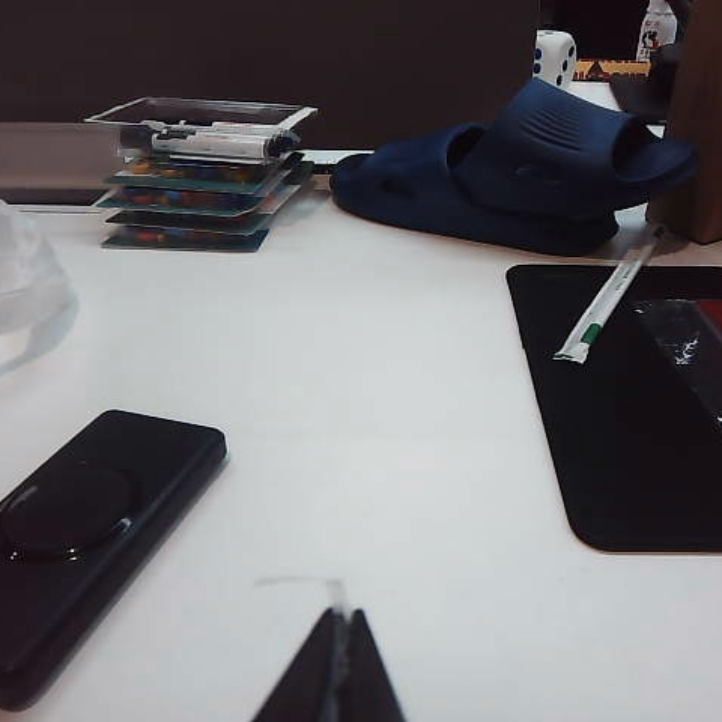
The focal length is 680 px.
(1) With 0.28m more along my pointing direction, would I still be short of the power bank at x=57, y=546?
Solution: no
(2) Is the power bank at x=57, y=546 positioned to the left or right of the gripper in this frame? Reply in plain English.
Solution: Hmm, left.
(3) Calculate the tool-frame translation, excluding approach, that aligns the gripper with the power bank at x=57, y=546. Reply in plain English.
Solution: The gripper should go 0.128m to the left and 0.119m down.
